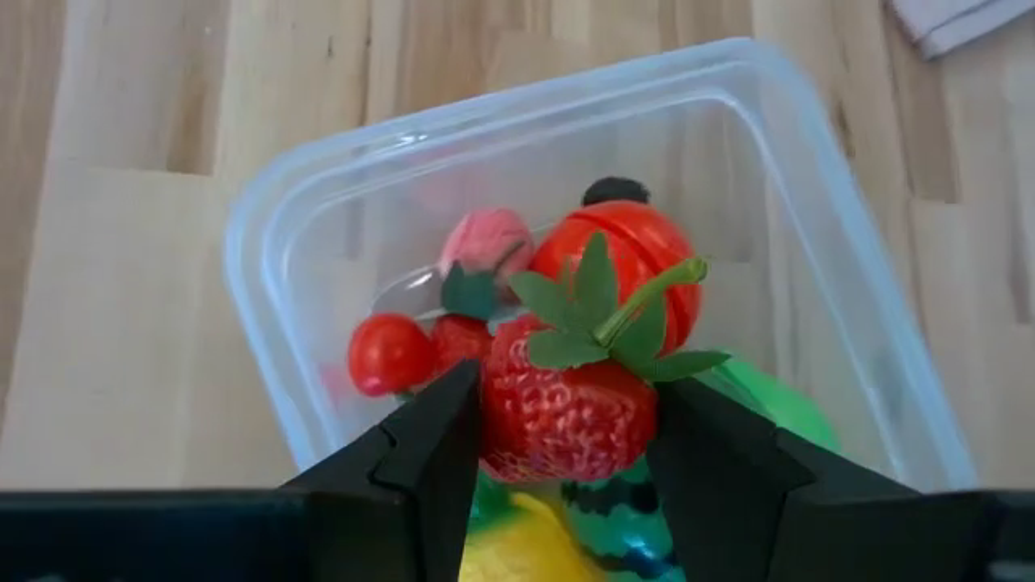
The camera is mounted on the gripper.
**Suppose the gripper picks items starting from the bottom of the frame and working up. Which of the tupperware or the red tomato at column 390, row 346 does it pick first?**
the red tomato

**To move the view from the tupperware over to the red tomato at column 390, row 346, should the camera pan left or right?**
left

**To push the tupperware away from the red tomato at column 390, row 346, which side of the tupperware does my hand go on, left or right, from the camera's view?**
left

